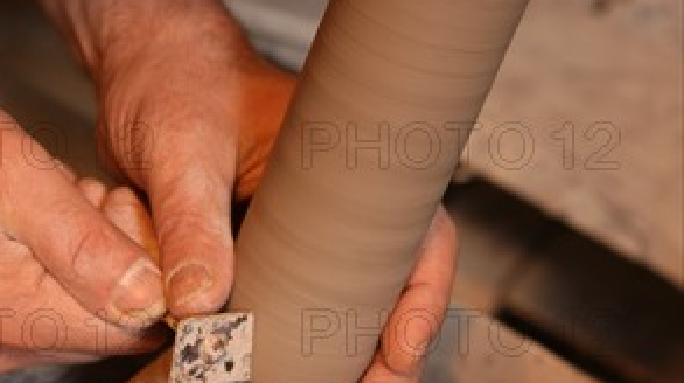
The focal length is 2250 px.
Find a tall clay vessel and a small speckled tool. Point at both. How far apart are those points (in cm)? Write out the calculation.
Tall clay vessel: at (379, 129), depth ≈ 71.1 cm
Small speckled tool: at (211, 351), depth ≈ 74.8 cm
Difference in the image plane ≈ 9.0 cm
Depth difference = 74.8 - 71.1 = 3.7 cm
Distance = √(difference in the image plane² + depth difference²) = √(9.0² + 3.7²) = 9.7 cm
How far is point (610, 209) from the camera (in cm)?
110.0
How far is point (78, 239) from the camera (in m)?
0.759
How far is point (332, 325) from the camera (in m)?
0.758
